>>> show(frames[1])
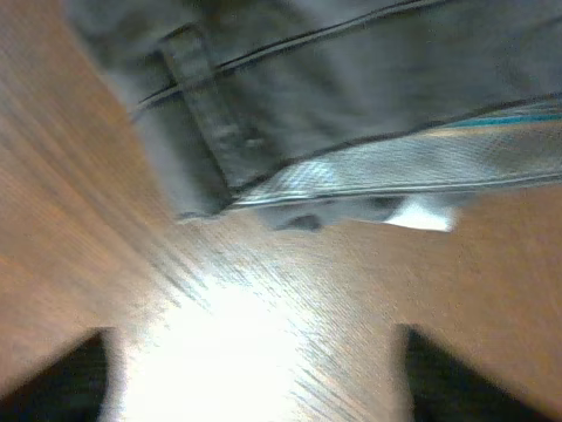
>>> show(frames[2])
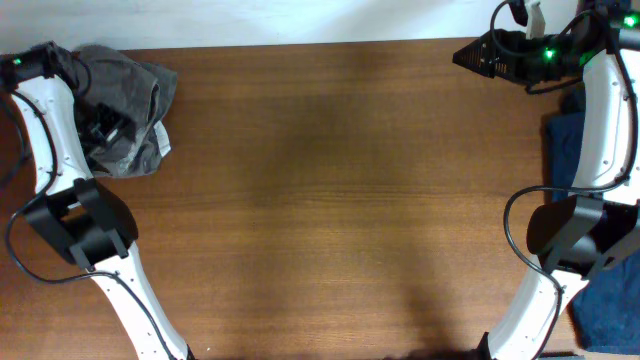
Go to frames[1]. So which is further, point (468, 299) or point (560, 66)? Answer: point (468, 299)
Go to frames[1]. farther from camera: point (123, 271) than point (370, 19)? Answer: yes
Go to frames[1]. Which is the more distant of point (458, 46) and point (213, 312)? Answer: point (213, 312)
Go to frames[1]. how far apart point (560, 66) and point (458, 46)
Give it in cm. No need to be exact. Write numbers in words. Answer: three centimetres
